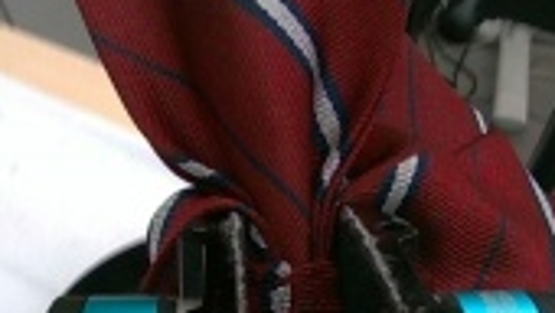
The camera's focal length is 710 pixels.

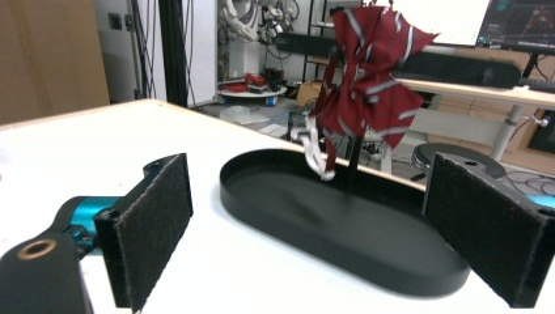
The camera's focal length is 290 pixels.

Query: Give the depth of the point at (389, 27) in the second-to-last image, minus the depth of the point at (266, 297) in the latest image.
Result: -5.7 inches
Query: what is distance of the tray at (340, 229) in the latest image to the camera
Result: 12.6 inches
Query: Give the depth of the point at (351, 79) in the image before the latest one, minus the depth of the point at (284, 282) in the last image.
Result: -6.3 inches
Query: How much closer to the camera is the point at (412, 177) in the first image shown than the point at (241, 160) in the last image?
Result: 12.3 inches
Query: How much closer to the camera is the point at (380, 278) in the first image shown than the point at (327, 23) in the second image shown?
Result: 116.1 inches
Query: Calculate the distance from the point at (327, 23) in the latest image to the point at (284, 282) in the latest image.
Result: 126.6 inches
